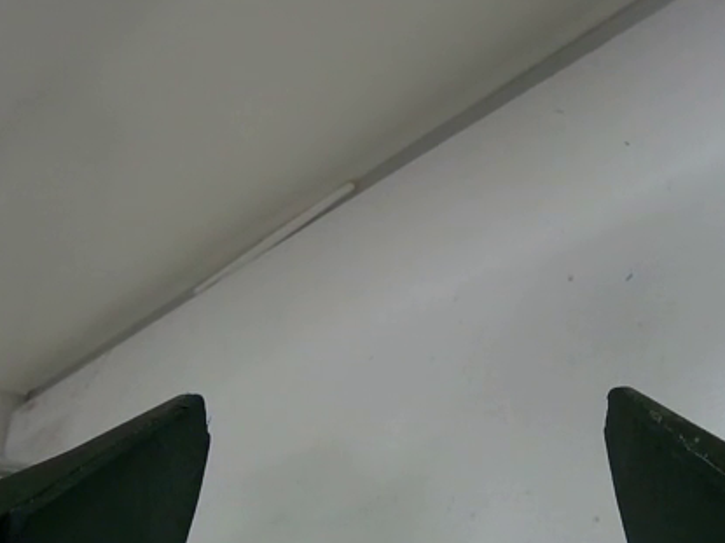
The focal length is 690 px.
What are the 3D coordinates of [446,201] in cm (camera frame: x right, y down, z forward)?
(6.7, -5.5, 55.0)

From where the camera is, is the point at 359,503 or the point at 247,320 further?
the point at 247,320

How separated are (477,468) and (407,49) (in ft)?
1.06

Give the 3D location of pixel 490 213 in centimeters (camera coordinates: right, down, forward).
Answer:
(9.6, -4.3, 51.4)

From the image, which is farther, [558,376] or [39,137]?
[39,137]

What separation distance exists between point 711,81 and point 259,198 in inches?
16.44

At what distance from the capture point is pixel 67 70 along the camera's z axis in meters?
0.55

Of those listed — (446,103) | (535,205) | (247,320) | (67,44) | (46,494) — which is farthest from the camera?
(247,320)

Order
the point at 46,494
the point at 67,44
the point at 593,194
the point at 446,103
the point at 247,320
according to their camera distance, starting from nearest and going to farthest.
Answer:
the point at 46,494, the point at 593,194, the point at 67,44, the point at 446,103, the point at 247,320

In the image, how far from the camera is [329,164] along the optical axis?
0.65m

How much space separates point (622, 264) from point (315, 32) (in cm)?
28.4

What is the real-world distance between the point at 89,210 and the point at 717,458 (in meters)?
0.67

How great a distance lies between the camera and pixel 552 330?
0.44m

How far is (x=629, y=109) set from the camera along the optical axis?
46.2 cm

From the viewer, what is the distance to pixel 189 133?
2.001 ft

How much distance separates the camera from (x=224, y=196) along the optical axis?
68.3 centimetres

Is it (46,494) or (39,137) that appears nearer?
(46,494)

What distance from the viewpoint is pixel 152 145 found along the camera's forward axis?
619 millimetres

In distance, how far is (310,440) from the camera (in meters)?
0.56

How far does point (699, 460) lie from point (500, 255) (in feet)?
1.32

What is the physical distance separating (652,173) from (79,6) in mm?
403

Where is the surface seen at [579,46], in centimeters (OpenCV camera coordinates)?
(16.5, -17.1, 52.1)

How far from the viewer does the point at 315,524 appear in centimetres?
51.8
